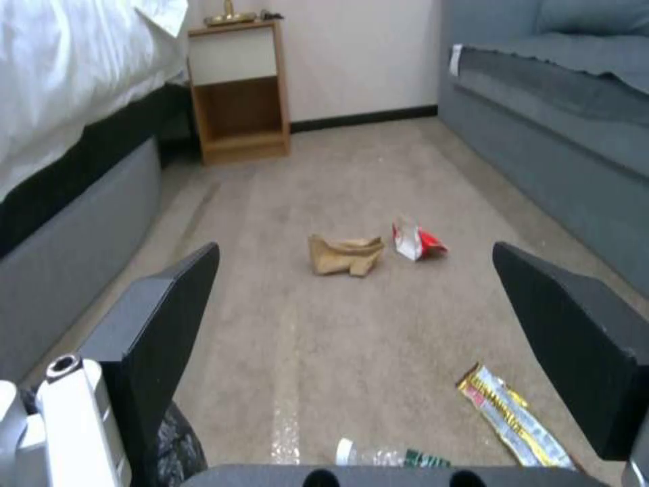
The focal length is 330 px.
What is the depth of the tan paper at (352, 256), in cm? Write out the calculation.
Physical size ~ 17.1 cm
Endpoints: (310, 255), (379, 257)
Apparent size = sqrt((379 - 310)**2 + (257 - 255)**2) = 69 px
Distance from the camera = focal length * physical size / apparent size = 330 * 17.1 / 69 = 81.8 cm
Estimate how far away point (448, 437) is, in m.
0.483
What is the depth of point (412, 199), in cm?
109.2
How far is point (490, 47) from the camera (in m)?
1.146
